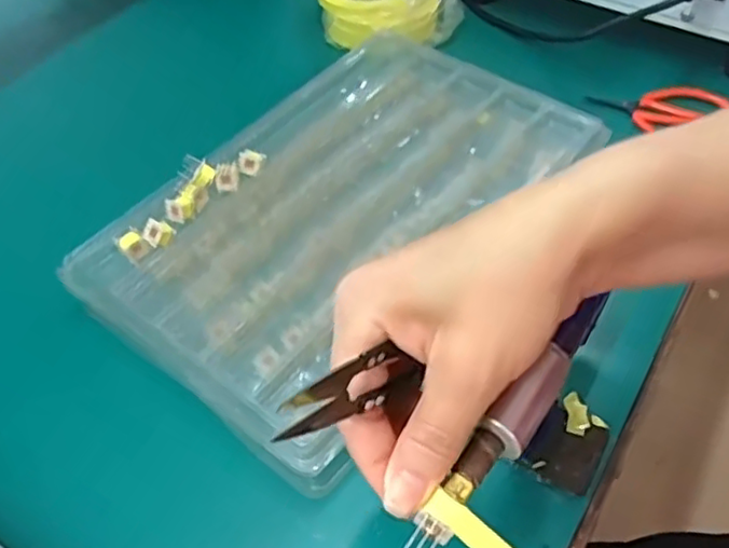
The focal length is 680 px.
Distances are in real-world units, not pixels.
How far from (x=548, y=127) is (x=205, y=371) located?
12.03 inches

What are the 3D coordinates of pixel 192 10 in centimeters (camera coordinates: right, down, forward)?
(-18.5, -28.4, 72.9)

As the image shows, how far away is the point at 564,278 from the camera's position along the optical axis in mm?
220

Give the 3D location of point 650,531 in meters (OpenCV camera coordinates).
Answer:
(0.246, 0.221, 0.583)

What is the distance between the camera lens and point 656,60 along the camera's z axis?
575mm

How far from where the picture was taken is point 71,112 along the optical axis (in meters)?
0.675

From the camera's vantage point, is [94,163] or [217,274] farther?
[94,163]

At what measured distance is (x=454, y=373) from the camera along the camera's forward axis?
0.731 ft

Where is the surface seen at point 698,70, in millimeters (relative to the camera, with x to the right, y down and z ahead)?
(281, -171, 571)

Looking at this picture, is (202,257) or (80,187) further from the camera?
(80,187)

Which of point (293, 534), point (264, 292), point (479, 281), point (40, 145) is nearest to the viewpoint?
point (479, 281)

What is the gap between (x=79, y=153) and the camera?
66.8 cm

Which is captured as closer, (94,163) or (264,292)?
(264,292)

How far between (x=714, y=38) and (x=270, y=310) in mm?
419

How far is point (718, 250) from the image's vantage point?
0.260m

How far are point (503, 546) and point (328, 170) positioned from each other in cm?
31.0

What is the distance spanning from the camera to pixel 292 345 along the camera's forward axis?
0.402 metres

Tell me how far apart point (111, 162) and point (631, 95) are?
50.4 centimetres

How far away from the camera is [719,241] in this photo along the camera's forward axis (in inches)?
10.09

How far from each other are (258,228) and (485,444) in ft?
0.859

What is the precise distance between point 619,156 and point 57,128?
0.586m

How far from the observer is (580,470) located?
0.364 m

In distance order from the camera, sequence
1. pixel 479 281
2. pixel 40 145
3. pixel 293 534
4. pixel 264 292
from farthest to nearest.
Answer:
pixel 40 145 > pixel 264 292 > pixel 293 534 > pixel 479 281
